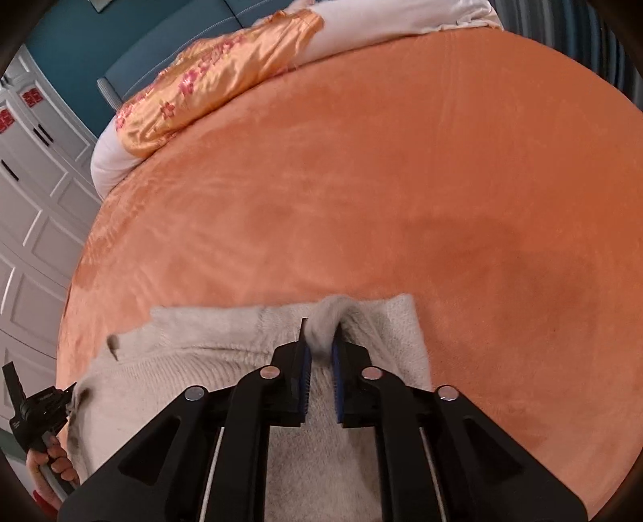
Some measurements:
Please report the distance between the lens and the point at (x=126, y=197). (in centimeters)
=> Around 54.0 cm
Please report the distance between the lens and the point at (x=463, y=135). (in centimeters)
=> Around 19.9 cm
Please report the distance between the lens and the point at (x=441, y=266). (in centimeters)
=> Around 14.9 cm
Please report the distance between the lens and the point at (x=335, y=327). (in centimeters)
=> Around 11.7 cm
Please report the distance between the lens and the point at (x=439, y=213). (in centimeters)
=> Around 16.8 cm
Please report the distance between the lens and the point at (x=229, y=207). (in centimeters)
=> Around 26.8 cm
